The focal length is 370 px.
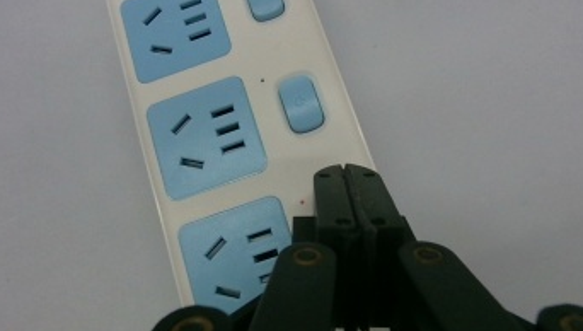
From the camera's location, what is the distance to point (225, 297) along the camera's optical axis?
0.368 ft

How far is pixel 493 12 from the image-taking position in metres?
0.149

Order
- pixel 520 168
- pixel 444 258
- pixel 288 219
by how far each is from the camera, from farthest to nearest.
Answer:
pixel 520 168 > pixel 288 219 > pixel 444 258

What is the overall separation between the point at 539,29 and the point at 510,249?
90 mm

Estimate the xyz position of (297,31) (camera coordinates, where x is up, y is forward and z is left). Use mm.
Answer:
(45, 126, -2)

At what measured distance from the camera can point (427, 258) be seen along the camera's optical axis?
0.225 ft

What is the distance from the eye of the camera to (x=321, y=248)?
0.238 ft

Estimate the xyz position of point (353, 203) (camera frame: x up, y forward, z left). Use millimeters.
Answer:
(-9, 84, -14)

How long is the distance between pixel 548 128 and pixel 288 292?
0.130 m

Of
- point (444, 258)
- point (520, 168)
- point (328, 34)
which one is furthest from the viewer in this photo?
point (328, 34)

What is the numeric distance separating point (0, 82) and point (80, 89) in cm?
3.9

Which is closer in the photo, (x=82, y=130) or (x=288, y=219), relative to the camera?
(x=288, y=219)

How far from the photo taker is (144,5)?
0.448 feet

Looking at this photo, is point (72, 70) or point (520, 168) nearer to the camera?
point (520, 168)

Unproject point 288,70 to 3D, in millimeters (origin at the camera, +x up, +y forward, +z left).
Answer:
(31, 124, 1)

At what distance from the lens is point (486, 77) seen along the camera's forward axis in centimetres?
14.4

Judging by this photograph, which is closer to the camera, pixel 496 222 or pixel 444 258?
pixel 444 258

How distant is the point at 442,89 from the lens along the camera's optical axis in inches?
5.73

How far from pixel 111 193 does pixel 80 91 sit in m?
0.049

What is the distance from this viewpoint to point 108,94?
0.165m

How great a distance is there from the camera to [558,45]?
14.3 centimetres

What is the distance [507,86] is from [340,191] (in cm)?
10.0

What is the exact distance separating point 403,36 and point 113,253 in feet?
0.483
